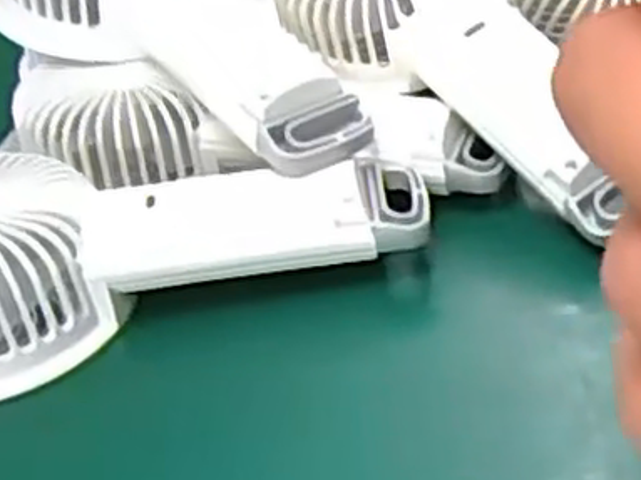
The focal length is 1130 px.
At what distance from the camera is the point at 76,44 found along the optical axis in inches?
16.19

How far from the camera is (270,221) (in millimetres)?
347

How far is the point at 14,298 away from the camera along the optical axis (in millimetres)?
338

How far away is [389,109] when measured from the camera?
0.40m

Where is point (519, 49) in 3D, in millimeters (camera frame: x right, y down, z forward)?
(66, -63, 368)

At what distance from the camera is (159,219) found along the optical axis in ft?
1.15

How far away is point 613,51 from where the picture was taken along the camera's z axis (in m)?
0.14

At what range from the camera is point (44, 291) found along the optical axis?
1.117ft

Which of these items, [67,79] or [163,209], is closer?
[163,209]

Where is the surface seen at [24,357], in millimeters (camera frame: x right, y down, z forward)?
(-86, 34, 340)

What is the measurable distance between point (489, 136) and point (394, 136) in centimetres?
4.2

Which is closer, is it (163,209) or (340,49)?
(163,209)

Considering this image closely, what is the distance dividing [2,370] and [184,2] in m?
0.14

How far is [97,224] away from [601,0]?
19.8 centimetres

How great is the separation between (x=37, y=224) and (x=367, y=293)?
101 mm

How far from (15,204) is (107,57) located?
0.08 m

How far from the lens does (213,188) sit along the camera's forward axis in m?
0.36

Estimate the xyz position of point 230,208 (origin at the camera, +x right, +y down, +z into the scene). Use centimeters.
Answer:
(-2.8, -1.0, 35.4)

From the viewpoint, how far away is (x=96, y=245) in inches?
13.54

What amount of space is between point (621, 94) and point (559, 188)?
21.6cm
